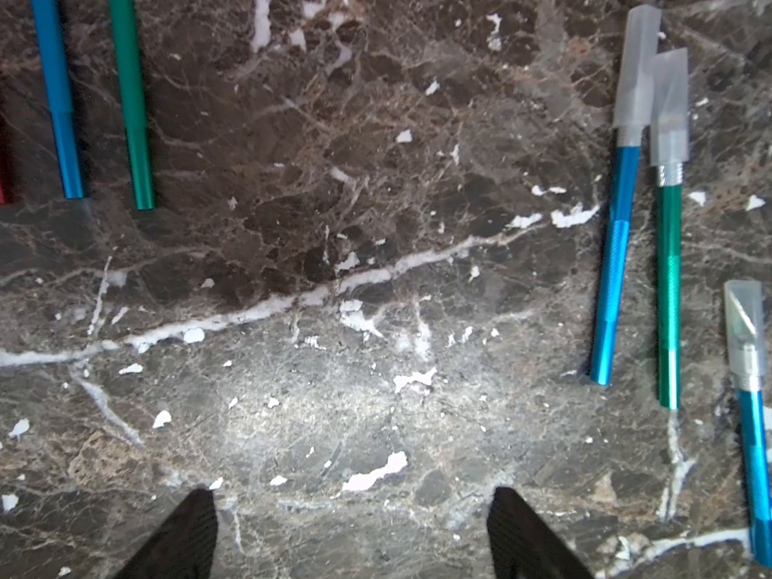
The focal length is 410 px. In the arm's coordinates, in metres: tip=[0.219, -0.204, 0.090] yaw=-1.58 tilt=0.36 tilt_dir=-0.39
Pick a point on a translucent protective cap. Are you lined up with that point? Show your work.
Translucent protective cap: at (635, 84)
Going straight down, the gripper lands at: (324, 380)
Offset right in the image ≈ 0.120 m
Offset up in the image ≈ 0.111 m
Image right, in the arm's axes = (cos(yaw), sin(yaw)) = (cos(-1.58), sin(-1.58)) = (-0.009, -1.000)
Image up, in the arm's axes = (-sin(yaw), cos(yaw)) = (1.000, -0.009)
Move = offset right × image right + offset up × image up = 0.120 × (-0.009, -1.000) + 0.111 × (1.000, -0.009) = (0.110, -0.121) m
New position = tip + move = (0.219, -0.204) + (0.110, -0.121) = (0.329, -0.325) m
Distance to move = √(0.110² + (-0.121)²) = 0.164 m
Lined up (within 0.02 m)? 0.164 ≥ 0.02, so no
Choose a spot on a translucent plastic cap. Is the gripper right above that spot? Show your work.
Translucent plastic cap: at (743, 291)
Going straight down, the gripper lands at: (324, 380)
Offset right in the image ≈ 0.183 m
Offset up in the image ≈ 0.034 m
Image right, in the arm's axes = (cos(yaw), sin(yaw)) = (cos(-1.58), sin(-1.58)) = (-0.009, -1.000)
Image up, in the arm's axes = (-sin(yaw), cos(yaw)) = (1.000, -0.009)
Move = offset right × image right + offset up × image up = 0.183 × (-0.009, -1.000) + 0.034 × (1.000, -0.009) = (0.032, -0.183) m
New position = tip + move = (0.219, -0.204) + (0.032, -0.183) = (0.251, -0.387) m
Distance to move = √(0.032² + (-0.183)²) = 0.186 m
Lined up (within 0.02 m)? 0.186 ≥ 0.02, so no
